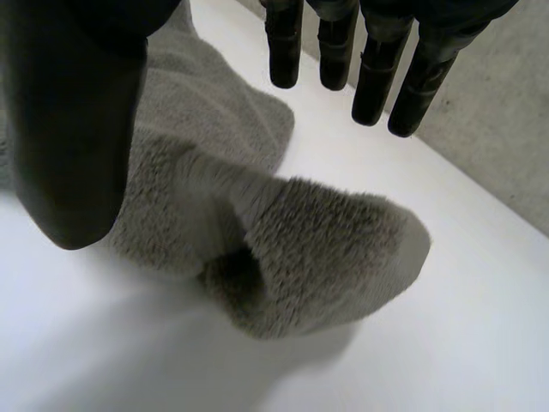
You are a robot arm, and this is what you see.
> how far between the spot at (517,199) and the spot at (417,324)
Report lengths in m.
~0.458 m
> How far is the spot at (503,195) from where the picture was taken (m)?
~0.581 m
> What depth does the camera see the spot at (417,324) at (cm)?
~24.8 cm
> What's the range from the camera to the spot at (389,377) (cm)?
~20.6 cm
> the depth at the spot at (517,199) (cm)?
~57.0 cm
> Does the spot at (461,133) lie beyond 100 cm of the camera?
no
